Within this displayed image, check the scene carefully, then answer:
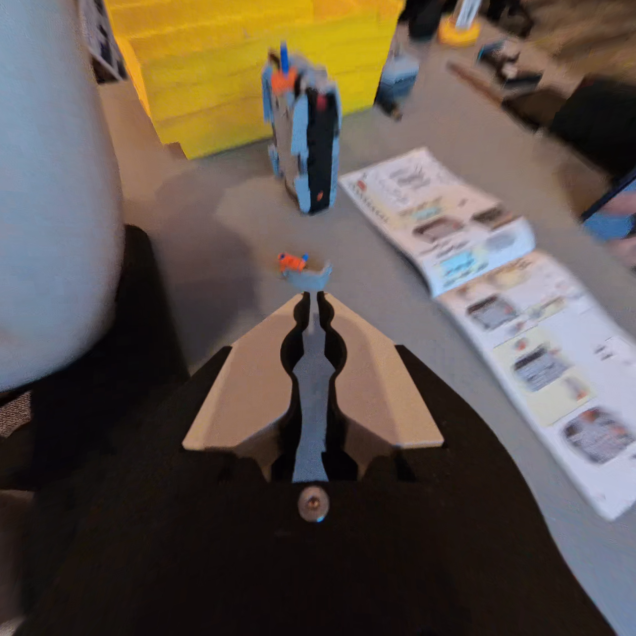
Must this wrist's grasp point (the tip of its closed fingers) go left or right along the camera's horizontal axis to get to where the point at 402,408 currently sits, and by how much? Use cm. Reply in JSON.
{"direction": "right", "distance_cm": 2.5}

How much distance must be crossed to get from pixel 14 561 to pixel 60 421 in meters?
0.080

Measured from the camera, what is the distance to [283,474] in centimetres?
18.3

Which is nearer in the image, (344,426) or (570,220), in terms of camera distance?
(344,426)

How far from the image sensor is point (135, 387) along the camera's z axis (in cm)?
18.6

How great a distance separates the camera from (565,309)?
0.773ft

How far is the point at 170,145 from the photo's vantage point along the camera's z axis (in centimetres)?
33.5

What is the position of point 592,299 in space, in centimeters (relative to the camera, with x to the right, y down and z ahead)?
(25.4, -1.7, 24.7)

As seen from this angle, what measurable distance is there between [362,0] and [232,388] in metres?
0.484

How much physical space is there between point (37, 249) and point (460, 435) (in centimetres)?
19.2

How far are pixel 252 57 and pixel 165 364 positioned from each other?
0.990 ft

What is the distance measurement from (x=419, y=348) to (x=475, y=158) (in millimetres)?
273

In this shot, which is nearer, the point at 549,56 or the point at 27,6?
the point at 27,6

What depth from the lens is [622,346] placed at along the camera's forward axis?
22.5 centimetres

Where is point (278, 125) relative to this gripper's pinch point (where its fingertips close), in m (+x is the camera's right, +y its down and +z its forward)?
(-0.033, -0.153, 0.077)

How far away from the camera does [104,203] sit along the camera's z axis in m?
0.147

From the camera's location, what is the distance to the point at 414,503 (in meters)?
0.050

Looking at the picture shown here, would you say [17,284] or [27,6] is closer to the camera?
[27,6]

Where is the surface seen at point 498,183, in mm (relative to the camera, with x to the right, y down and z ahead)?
(212, -158, 314)

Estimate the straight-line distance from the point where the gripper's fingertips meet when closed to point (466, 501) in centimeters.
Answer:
11.6

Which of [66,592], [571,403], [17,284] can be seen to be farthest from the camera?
[571,403]

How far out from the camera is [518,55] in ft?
1.423

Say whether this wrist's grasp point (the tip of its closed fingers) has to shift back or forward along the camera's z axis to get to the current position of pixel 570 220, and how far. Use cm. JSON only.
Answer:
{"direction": "forward", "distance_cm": 13.6}

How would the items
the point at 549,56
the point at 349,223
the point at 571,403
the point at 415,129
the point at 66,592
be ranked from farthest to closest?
the point at 549,56
the point at 415,129
the point at 349,223
the point at 571,403
the point at 66,592

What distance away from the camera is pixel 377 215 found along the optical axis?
0.929 feet

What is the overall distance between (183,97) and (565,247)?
0.412m

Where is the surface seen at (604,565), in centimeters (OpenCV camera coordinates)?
(17.6, 15.2, 16.4)
